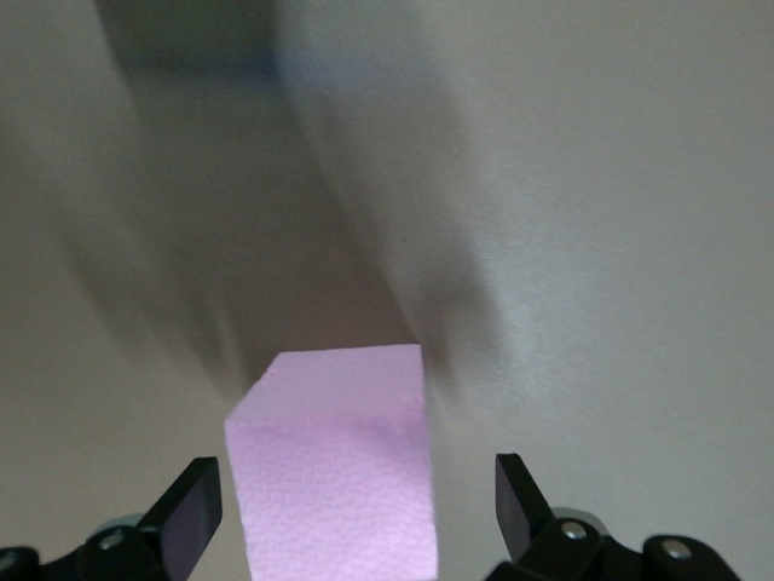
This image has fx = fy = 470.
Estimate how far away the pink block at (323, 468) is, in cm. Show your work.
Actual span: about 5.7 cm
Endpoints: (234, 476), (428, 460)
Apparent span = sqrt((428 - 234)^2 + (476 - 460)^2) = 195 px
Distance = focal length * actual span / apparent span = 470 * 5.7 / 195 = 13.7 cm
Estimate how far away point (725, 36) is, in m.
0.168
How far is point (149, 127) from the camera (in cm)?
17.8
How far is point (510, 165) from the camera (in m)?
0.179
